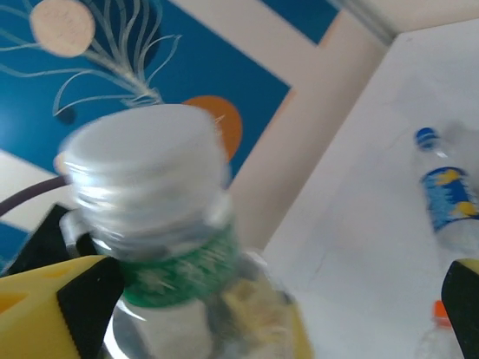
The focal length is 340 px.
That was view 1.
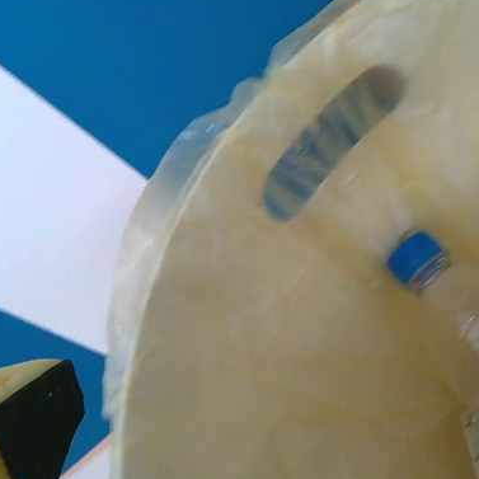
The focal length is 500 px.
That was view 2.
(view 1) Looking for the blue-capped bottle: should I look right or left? Right.
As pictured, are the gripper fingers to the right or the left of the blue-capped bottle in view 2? Left.
